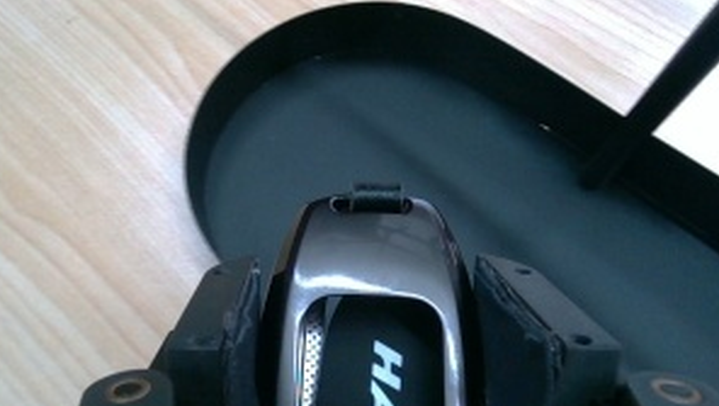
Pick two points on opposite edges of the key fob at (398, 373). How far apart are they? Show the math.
True span ~ 3.6 cm
Edge pixels: (261, 373), (482, 373)
Span in pixels = 482 - 261 = 221 px
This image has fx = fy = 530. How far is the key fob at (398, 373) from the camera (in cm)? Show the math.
Distance = focal length * true span / span in pixels = 530 * 3.6 / 221 = 8.6 cm
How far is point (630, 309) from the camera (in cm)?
21.4
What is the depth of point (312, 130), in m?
0.251
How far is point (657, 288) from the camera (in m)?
0.216
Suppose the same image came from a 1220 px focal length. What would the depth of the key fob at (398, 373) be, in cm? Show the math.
Distance = focal length * true span / span in pixels = 1220 * 3.6 / 221 = 19.9 cm
